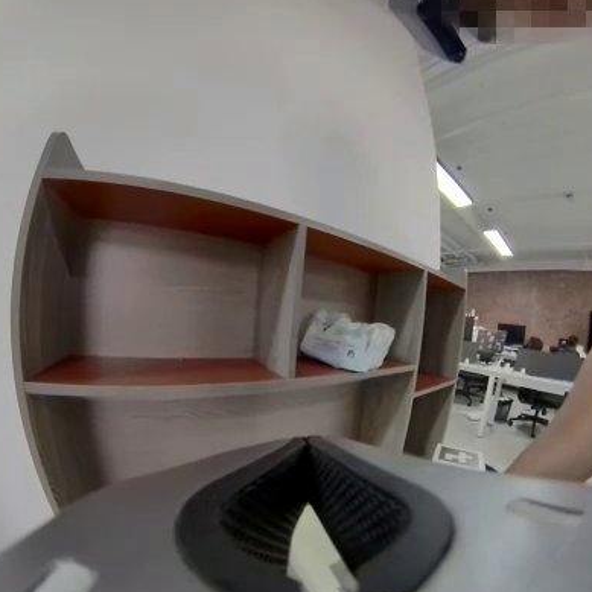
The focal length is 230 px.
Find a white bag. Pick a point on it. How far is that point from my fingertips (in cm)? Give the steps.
Where the fingertips would meet: pixel (315, 436), depth ≈ 11.0 cm
White bag: pixel (344, 344), depth ≈ 37.2 cm
Ahead = object depth − fingertip depth = 37.2 − 11.0 = 26.2 cm
Right of the fingertips ≈ 6.6 cm
Down from the fingertips ≈ -3.1 cm
Distance = √(ahead² + right² + down²) = √(26.2² + 6.6² + (-3.1)²) = 27.2 cm
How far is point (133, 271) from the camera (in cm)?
28.5
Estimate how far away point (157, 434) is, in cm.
32.3
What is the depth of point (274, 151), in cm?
36.8
